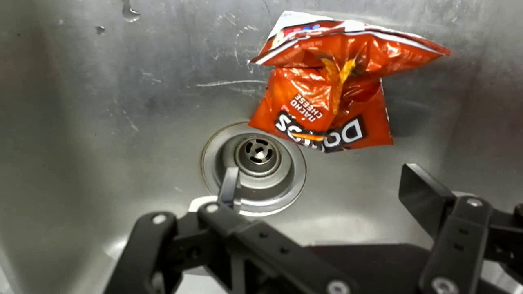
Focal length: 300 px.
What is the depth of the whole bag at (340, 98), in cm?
23.3
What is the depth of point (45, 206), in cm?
27.5
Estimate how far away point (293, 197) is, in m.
0.341
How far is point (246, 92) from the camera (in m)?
0.286
